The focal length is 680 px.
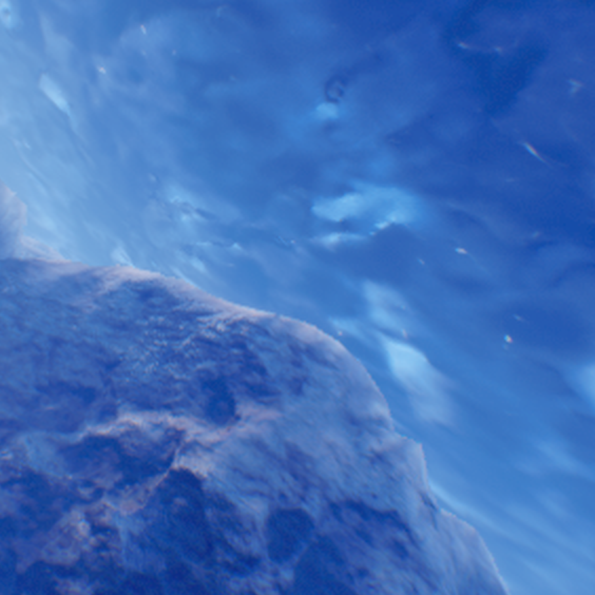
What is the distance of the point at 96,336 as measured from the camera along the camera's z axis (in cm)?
849

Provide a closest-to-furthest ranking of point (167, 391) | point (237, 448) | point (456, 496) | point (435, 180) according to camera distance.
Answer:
point (237, 448)
point (167, 391)
point (435, 180)
point (456, 496)

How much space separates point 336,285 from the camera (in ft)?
43.6

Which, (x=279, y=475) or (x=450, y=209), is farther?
(x=450, y=209)

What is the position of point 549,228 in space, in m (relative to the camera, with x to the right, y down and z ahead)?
(3.02, -0.94, 9.18)

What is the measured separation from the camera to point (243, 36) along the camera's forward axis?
988cm

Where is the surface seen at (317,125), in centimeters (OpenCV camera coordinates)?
(27, -266, 1035)

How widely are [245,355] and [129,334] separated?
1570 millimetres

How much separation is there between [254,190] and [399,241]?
3054 millimetres

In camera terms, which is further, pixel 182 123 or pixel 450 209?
pixel 182 123

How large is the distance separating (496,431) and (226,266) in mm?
6288

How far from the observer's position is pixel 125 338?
27.9 ft

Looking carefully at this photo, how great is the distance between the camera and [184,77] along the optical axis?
11.5 metres

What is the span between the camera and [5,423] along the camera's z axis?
7.79 meters

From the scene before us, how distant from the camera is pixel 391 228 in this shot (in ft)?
36.3

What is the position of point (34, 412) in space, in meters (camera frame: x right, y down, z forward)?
(-3.17, 1.38, 7.96)

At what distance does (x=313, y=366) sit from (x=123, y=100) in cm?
803

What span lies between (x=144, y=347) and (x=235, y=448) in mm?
1950

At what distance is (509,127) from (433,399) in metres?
6.80

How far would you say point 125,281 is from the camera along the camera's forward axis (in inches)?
358

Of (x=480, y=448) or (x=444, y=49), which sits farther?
(x=480, y=448)

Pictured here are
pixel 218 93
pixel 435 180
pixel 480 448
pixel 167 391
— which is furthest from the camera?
pixel 480 448

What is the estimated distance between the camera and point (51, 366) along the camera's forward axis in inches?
324
